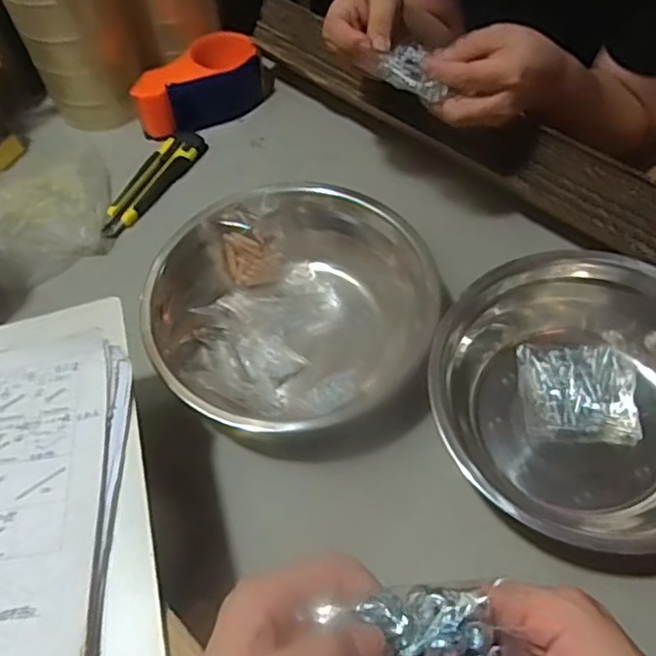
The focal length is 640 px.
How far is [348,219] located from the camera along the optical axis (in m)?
0.495

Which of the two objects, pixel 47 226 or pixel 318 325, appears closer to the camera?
pixel 318 325

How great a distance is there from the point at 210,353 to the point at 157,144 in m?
0.289

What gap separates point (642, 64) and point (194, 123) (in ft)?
1.560

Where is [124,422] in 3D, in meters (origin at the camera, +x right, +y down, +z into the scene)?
(-0.136, 0.064, 0.425)

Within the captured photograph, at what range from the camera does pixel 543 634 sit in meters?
0.278

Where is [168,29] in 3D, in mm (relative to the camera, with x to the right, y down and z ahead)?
(-183, -341, 758)

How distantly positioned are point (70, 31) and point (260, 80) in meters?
0.211

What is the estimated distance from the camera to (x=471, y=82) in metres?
0.528

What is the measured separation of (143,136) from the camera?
0.750 metres

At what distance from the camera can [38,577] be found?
0.364 metres

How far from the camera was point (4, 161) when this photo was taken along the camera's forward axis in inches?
28.71

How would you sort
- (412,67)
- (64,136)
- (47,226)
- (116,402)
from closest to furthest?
(116,402) → (412,67) → (47,226) → (64,136)

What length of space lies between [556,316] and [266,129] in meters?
0.398

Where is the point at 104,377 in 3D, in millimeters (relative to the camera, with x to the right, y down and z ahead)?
(-152, 34, 435)

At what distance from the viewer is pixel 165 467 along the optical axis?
0.626 meters

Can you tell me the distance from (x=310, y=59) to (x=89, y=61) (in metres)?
0.233

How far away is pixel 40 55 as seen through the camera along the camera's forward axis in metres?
0.702

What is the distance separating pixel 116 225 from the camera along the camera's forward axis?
681 millimetres

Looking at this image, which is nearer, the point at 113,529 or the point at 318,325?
the point at 113,529

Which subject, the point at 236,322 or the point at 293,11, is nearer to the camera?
the point at 236,322

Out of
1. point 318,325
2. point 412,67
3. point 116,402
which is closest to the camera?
point 116,402

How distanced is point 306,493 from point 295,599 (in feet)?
0.773
